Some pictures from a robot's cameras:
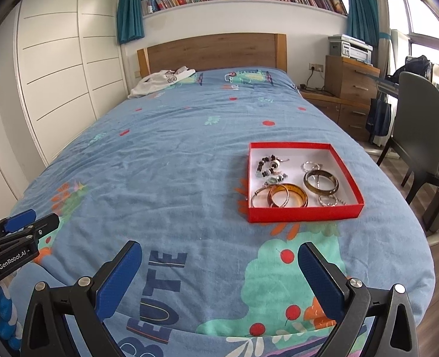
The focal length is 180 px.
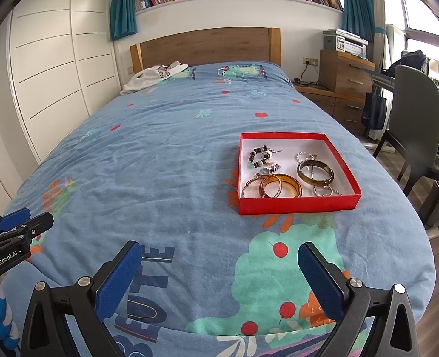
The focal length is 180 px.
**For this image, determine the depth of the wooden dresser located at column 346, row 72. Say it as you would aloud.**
One hundred nineteen centimetres

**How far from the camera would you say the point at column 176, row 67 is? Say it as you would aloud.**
One hundred thirty-seven centimetres

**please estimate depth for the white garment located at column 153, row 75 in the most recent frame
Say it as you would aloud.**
One hundred thirty-four centimetres

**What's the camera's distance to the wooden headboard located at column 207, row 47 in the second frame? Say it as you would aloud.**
One hundred fifty centimetres

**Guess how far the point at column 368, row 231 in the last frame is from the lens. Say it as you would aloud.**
Twenty-one centimetres

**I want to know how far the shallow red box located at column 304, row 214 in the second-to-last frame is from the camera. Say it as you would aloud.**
Twenty-six centimetres

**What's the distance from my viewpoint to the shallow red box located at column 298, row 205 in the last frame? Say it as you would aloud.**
Twenty-five centimetres

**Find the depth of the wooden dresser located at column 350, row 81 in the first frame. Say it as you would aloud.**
One hundred twenty-one centimetres

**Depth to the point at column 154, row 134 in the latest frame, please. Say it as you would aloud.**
Fifty-two centimetres

